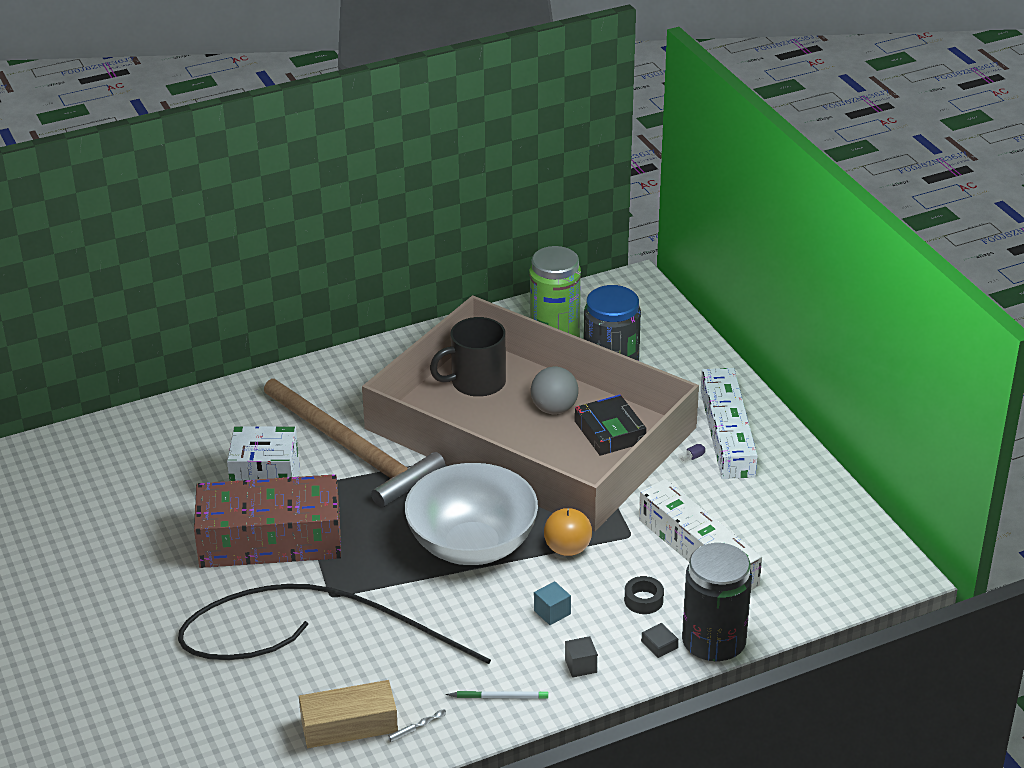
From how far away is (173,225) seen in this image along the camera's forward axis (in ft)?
9.18

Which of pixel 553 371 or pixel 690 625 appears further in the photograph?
pixel 553 371

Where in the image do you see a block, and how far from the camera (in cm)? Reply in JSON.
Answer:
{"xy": [659, 640], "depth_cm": 241.5}

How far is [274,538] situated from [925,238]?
2.18m

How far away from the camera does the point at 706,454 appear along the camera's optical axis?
2.72 meters

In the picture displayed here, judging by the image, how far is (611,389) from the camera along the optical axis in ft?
9.24

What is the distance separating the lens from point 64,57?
194.73 inches

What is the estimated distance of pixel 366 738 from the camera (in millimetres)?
2318

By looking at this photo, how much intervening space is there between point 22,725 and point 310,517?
1.428ft

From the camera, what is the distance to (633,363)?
276.4 cm

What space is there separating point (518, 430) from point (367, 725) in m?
0.59

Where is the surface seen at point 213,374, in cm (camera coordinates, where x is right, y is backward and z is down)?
(-44.5, -297.5, -1.4)

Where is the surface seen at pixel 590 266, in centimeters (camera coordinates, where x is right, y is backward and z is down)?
(12.5, -317.7, -18.7)

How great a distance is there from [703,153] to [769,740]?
0.95 m

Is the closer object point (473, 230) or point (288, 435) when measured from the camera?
point (288, 435)

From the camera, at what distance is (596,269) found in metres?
3.19

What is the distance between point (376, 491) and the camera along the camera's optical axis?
8.614 ft

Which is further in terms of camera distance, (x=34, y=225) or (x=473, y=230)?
(x=473, y=230)
